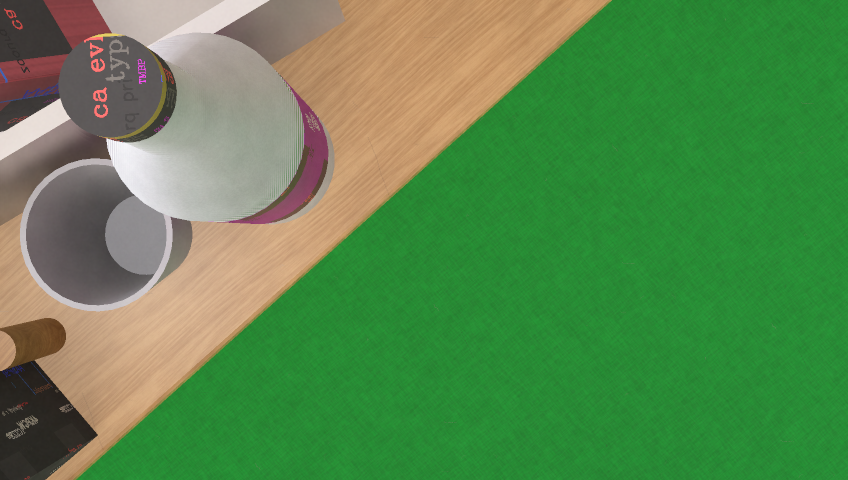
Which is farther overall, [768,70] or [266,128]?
[768,70]

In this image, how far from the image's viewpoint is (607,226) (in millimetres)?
1519

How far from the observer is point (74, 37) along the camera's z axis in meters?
0.532

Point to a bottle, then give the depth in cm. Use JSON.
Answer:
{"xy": [200, 127], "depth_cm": 34.3}

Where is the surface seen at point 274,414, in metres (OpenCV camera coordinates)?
(-0.226, 0.264, 1.521)

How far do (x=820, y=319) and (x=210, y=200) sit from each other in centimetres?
132.8

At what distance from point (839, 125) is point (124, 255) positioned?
124.2 centimetres

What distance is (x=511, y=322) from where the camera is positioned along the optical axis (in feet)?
4.988

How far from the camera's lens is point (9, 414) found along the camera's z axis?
517mm

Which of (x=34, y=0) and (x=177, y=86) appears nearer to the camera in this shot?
(x=177, y=86)

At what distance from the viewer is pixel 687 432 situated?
1.522 m

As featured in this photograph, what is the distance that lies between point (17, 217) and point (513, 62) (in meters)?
0.305

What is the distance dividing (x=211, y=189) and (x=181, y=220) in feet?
0.559

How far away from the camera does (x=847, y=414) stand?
1.521 m

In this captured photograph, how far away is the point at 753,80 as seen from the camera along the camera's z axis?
1.517 meters

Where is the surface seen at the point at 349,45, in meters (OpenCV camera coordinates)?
(-0.044, -0.114, 0.590)

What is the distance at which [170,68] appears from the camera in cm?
31.3

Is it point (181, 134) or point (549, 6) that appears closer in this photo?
point (181, 134)
